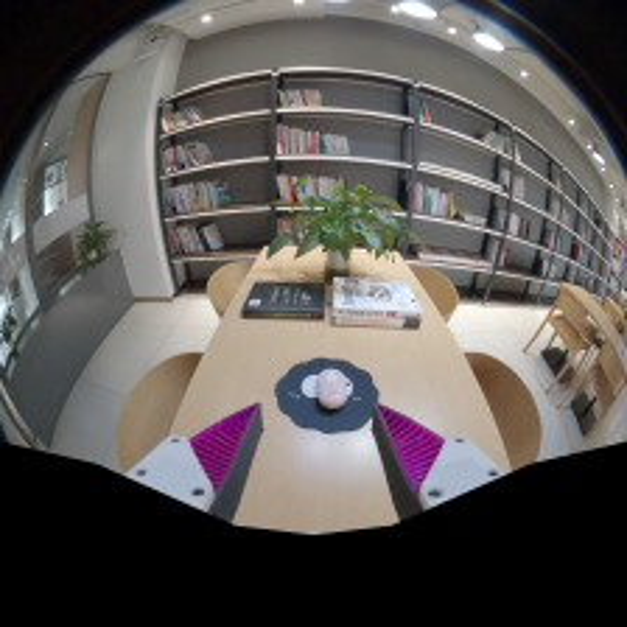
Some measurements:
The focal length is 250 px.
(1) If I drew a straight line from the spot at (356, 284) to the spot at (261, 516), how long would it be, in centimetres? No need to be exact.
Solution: 71 centimetres
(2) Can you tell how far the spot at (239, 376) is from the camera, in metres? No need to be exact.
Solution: 0.54 metres
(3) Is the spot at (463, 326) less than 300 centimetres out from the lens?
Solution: Yes
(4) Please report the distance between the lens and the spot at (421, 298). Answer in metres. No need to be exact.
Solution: 0.85 metres
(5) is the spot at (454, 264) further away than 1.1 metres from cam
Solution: Yes
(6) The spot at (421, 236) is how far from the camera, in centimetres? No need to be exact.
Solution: 223 centimetres
